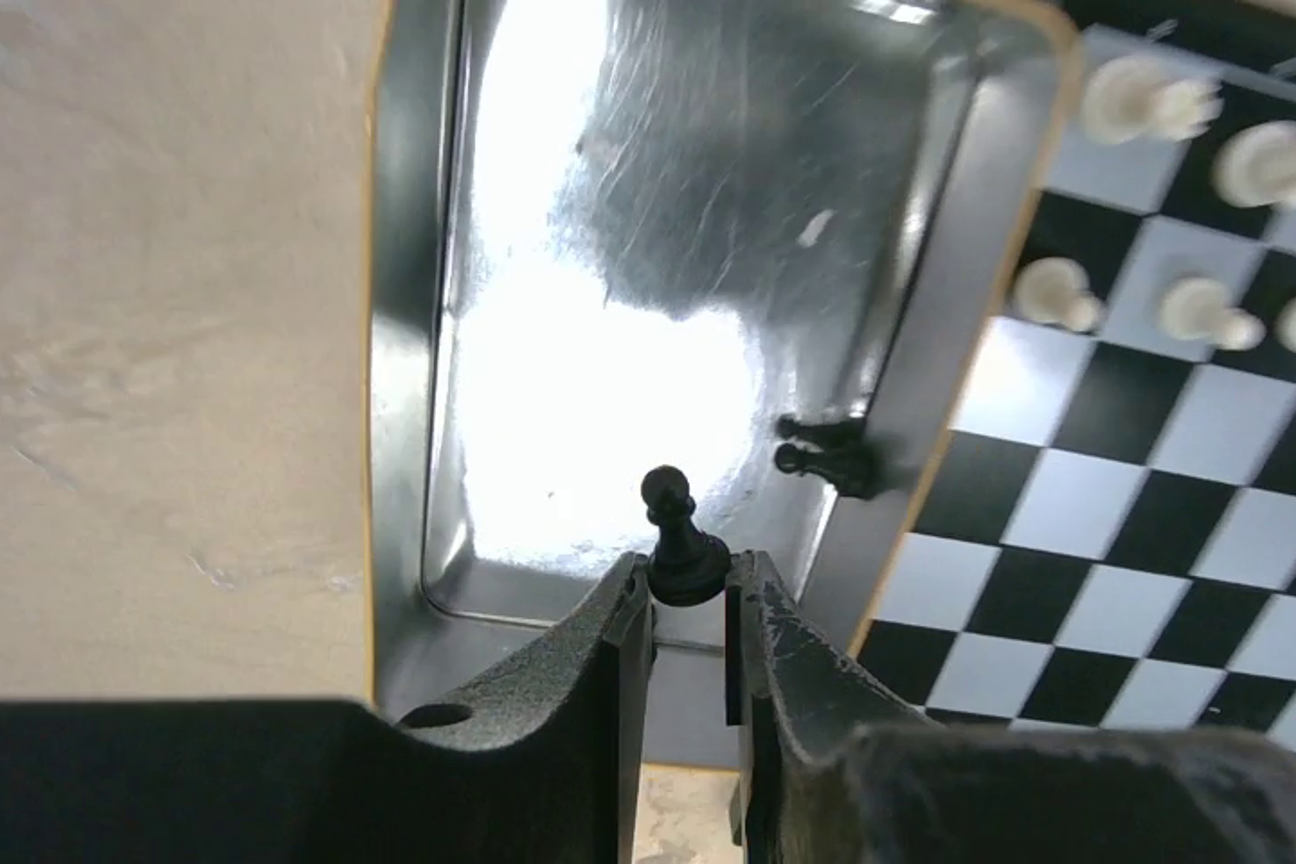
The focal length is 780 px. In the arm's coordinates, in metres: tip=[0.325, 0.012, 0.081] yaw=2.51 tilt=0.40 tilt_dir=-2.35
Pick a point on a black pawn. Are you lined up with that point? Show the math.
Black pawn: at (690, 557)
Where the gripper would land: (696, 422)
Offset right in the image: about -0.002 m
Offset up in the image: about 0.011 m, after correcting for the viewing angle (in raw pixels, the point is below the landing spot)
Image right, in the arm's axes = (cos(yaw), sin(yaw)) = (cos(2.51), sin(2.51)) = (-0.807, 0.590)
Image up, in the arm's axes = (-sin(yaw), cos(yaw)) = (-0.590, -0.807)
Move = offset right * image right + offset up * image up = -0.002 * (-0.807, 0.590) + 0.011 * (-0.590, -0.807) = (-0.005, -0.010) m
New position = tip + move = (0.325, 0.012) + (-0.005, -0.010) = (0.320, 0.002) m
Length of the move = sqrt((-0.005)^2 + (-0.010)^2) = 0.011 m
Lined up (within 0.02 m)? 0.011 < 0.02, so yes
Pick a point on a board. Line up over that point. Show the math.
Board: at (1194, 557)
Where the gripper would land: (696, 422)
Offset right in the image: about 0.147 m
Offset up in the image: about -0.041 m
Image right, in the arm's axes = (cos(yaw), sin(yaw)) = (cos(2.51), sin(2.51)) = (-0.807, 0.590)
Image up, in the arm's axes = (-sin(yaw), cos(yaw)) = (-0.590, -0.807)
Move = offset right * image right + offset up * image up = 0.147 * (-0.807, 0.590) + (-0.041) * (-0.590, -0.807) = (-0.094, 0.120) m
New position = tip + move = (0.325, 0.012) + (-0.094, 0.120) = (0.231, 0.132) m
Length of the move = sqrt((-0.094)^2 + 0.120^2) = 0.152 m
Lined up already (within 0.02 m)? 0.152 >= 0.02, so no
